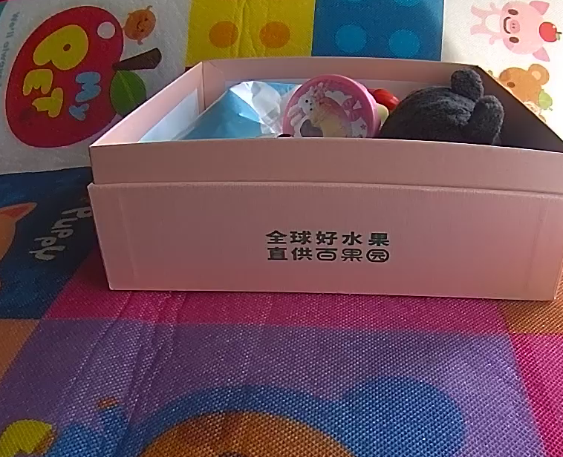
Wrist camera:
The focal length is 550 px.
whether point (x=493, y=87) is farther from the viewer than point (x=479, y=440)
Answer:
Yes.
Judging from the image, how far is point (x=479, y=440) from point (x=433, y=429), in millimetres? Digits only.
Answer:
15
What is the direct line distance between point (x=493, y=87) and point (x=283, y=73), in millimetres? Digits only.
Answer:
145
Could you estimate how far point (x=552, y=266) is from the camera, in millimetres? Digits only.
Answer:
212
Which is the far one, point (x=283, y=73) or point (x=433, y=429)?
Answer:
point (x=283, y=73)
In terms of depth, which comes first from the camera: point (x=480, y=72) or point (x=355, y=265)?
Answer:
point (x=355, y=265)
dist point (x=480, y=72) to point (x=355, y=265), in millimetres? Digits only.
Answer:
204
